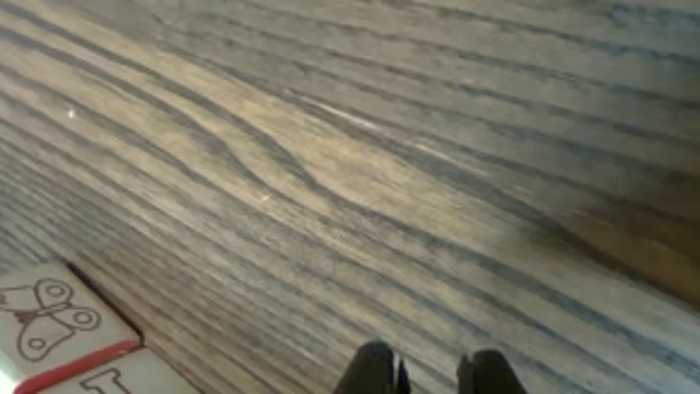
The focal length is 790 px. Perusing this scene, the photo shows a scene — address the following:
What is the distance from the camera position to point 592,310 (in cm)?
11.5

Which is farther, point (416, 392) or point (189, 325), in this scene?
point (189, 325)

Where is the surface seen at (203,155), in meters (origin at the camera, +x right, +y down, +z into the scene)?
(-0.028, -0.009, 0.160)

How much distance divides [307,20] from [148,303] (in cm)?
7.6

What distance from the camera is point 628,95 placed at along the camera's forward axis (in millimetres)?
105

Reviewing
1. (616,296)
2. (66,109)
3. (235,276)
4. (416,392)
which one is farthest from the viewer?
(66,109)

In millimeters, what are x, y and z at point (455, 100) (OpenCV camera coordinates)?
(17, -15, 123)

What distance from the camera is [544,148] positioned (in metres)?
0.115

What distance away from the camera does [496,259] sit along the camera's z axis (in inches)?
4.88

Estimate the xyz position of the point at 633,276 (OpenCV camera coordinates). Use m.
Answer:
(0.041, 0.012, 0.110)

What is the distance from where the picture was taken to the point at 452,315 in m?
0.131

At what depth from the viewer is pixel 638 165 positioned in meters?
0.107

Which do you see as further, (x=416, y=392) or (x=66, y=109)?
(x=66, y=109)

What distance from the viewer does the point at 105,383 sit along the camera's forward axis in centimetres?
16.9

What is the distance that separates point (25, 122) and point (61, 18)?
1.15 inches

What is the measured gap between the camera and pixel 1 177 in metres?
0.206

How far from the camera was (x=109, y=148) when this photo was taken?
17.8 centimetres

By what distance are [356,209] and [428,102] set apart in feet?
0.081

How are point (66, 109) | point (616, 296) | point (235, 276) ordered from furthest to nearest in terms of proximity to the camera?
1. point (66, 109)
2. point (235, 276)
3. point (616, 296)

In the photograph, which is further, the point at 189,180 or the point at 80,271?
the point at 80,271

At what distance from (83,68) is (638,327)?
0.129 m

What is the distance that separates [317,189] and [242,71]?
27 millimetres
